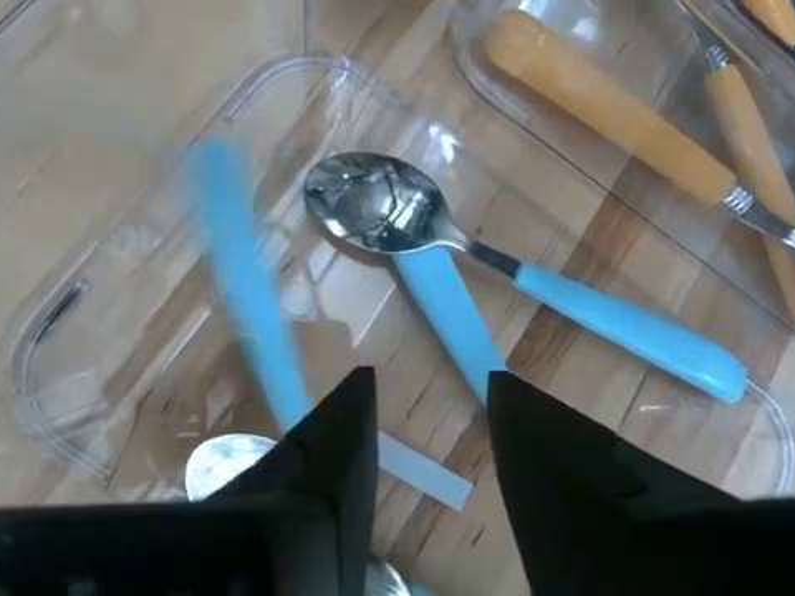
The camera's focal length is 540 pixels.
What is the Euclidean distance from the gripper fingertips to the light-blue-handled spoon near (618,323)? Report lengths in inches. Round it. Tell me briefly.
Measured at the fingertips, my distance to the light-blue-handled spoon near (618,323) is 3 inches.
